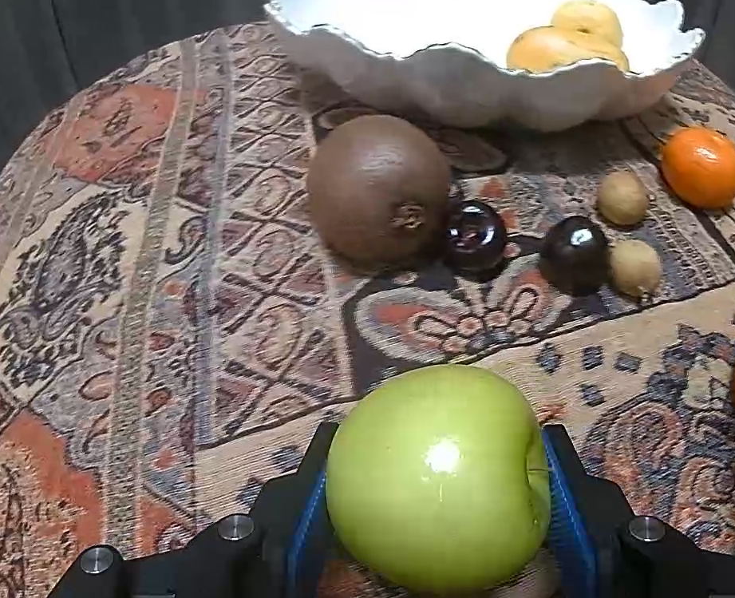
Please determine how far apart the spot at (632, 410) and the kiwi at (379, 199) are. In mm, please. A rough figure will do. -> 114 millimetres
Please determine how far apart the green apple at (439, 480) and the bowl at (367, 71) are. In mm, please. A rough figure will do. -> 196 millimetres
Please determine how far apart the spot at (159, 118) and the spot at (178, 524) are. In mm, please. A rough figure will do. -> 265 millimetres
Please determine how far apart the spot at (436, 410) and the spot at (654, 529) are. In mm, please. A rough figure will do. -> 45 millimetres
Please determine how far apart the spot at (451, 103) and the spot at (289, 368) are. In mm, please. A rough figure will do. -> 140 millimetres
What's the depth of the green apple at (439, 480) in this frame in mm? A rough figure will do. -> 80 millimetres
